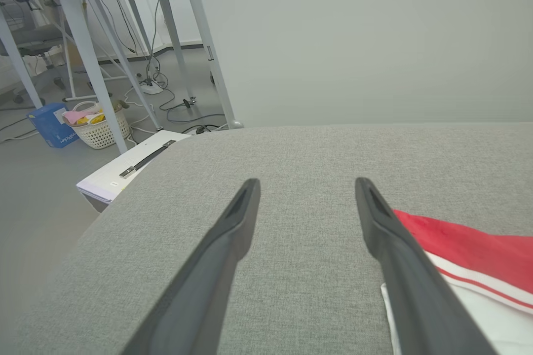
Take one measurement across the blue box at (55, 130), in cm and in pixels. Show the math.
Actual size: about 22.9 cm
Endpoints: (43, 106), (64, 146)
Apparent size = sqrt((64 - 43)^2 + (146 - 106)^2) = 45 px
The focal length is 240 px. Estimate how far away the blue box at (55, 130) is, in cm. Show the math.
Distance = focal length * actual size / apparent size = 240 * 22.9 / 45 = 122.1 cm
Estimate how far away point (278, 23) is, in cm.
54.0
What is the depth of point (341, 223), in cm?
25.2
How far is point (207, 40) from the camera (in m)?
0.595
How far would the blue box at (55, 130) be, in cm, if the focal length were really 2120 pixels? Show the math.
Distance = focal length * actual size / apparent size = 2120 * 22.9 / 45 = 1078.8 cm
